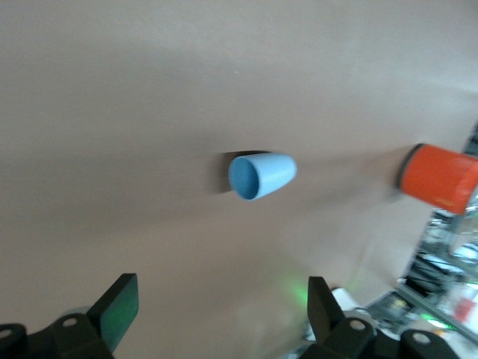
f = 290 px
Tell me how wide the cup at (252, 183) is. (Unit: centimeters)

approximately 6.9 cm

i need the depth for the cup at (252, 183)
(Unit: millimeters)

approximately 531 mm

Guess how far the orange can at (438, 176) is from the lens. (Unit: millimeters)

approximately 849 mm

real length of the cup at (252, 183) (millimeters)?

approximately 122 mm

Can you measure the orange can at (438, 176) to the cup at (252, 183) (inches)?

approximately 25.5 in

